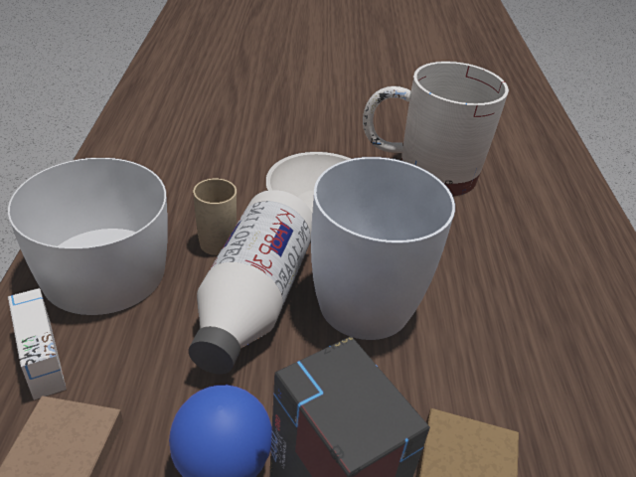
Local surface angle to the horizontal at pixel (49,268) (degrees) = 86
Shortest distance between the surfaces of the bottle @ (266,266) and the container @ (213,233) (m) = 0.005
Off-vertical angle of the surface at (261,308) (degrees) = 29
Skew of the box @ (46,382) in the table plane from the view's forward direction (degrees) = 31
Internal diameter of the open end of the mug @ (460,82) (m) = 0.079
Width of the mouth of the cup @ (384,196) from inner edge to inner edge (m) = 0.089
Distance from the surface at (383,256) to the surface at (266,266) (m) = 0.084
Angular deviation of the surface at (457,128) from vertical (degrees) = 1
